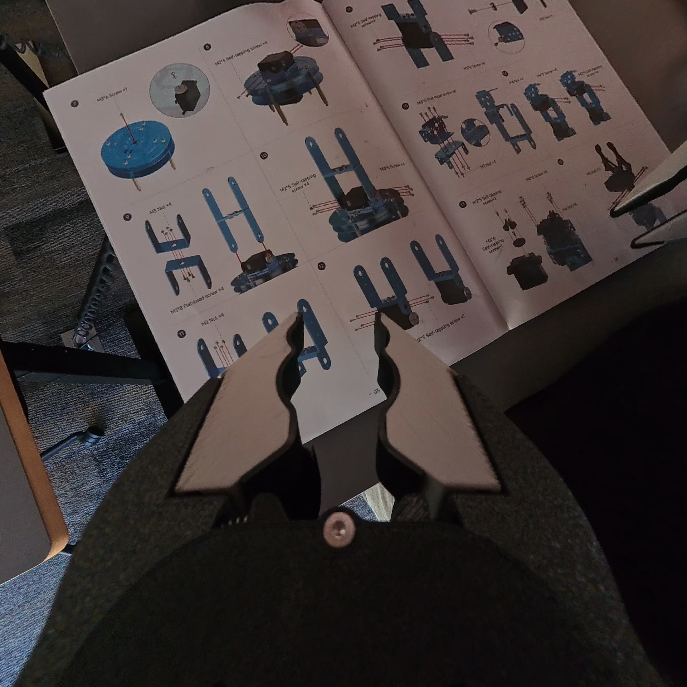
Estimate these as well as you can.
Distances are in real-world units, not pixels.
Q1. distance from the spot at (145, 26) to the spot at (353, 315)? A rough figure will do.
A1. 0.25 m

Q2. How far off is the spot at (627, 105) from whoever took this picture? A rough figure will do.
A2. 0.24 m

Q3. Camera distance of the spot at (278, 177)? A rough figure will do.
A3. 0.19 m

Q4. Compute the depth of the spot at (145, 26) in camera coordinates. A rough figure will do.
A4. 0.20 m

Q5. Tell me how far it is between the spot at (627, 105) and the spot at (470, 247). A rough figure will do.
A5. 0.20 m

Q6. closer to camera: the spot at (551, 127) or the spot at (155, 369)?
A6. The spot at (551, 127)

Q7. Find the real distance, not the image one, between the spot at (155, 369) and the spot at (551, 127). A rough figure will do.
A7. 1.27 m

